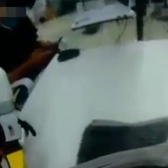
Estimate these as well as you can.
**Question:** Distance, the surface at (86, 150) to the towel at (124, 137)? A rough figure will do. Use a full sentence.
**Answer:** Between the surface at (86, 150) and the towel at (124, 137), the distance is 77 mm.

**Question:** Distance, the surface at (89, 94) to the surface at (159, 40)? A rough figure will do. Use a full sentence.
**Answer:** Between the surface at (89, 94) and the surface at (159, 40), the distance is 424 mm.

**Question:** Distance, the surface at (159, 29) to the surface at (76, 87)? A rough figure will do. Use a full sentence.
**Answer:** Between the surface at (159, 29) and the surface at (76, 87), the distance is 3068 mm.

**Question:** Distance, the surface at (84, 73) to the surface at (69, 18)? A rough figure will do. Use a full sentence.
**Answer:** Between the surface at (84, 73) and the surface at (69, 18), the distance is 4255 mm.

